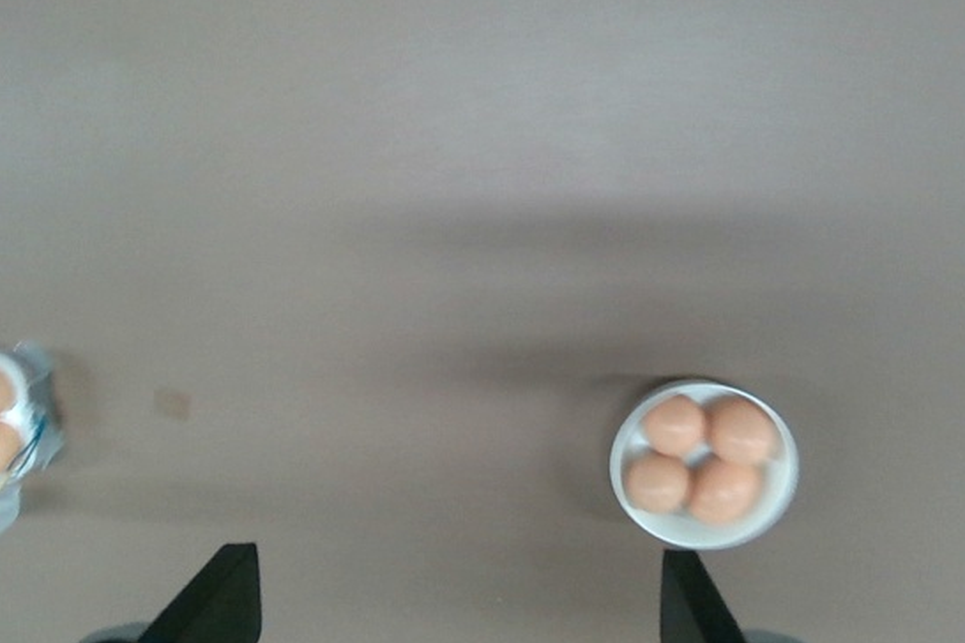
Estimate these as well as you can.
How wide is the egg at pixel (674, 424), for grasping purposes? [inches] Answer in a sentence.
For the egg at pixel (674, 424), the width is 1.6 inches.
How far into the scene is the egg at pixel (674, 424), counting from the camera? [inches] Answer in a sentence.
The egg at pixel (674, 424) lies at roughly 17.5 inches from the camera.
